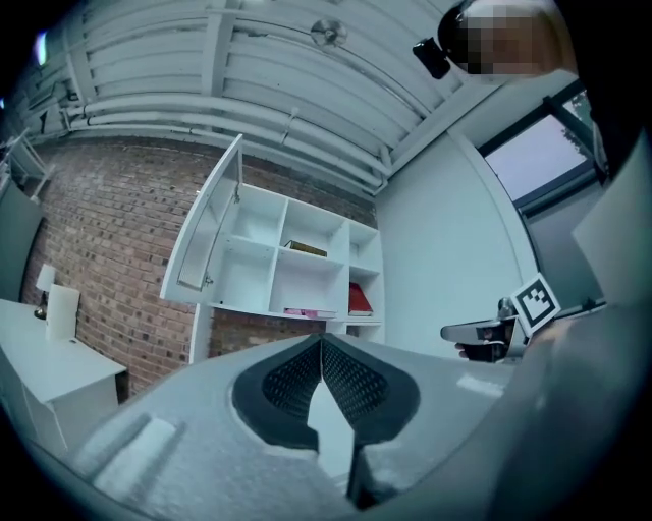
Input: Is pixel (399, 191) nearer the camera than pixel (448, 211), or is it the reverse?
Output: pixel (448, 211)
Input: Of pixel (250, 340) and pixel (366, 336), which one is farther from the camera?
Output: pixel (366, 336)
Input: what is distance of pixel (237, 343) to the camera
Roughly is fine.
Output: 77 cm
